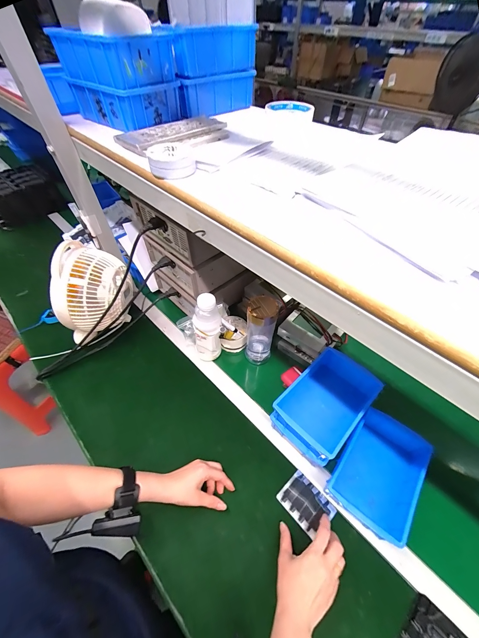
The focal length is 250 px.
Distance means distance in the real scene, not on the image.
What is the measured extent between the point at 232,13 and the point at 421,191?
618 mm

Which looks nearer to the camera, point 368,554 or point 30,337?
point 368,554

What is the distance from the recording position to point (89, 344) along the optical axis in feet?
2.317

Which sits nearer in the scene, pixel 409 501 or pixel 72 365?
pixel 409 501

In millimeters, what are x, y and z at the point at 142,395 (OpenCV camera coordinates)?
(-241, 195, 631)

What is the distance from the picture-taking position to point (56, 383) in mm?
625

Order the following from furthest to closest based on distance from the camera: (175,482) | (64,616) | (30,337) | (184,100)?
1. (30,337)
2. (184,100)
3. (175,482)
4. (64,616)

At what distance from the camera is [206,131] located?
481mm

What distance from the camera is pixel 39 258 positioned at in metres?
0.997

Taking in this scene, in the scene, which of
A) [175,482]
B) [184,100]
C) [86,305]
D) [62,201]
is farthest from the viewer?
[62,201]

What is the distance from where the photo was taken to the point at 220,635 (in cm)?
37.0

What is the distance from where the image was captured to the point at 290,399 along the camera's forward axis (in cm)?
53.5

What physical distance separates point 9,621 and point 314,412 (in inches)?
18.62

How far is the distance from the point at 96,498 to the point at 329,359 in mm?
487

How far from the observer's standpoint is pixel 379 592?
41.3cm

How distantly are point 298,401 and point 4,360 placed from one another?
116.9 cm

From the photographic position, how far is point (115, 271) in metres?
0.642

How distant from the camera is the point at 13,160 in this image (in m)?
1.634

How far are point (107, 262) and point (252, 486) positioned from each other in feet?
2.016

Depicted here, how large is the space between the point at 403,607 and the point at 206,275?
2.363ft

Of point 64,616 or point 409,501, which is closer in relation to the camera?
point 64,616

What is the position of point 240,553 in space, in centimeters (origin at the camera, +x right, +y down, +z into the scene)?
(0.3, 41.2, 43.1)

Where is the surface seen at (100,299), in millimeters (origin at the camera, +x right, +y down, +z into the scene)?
(-330, -43, 611)
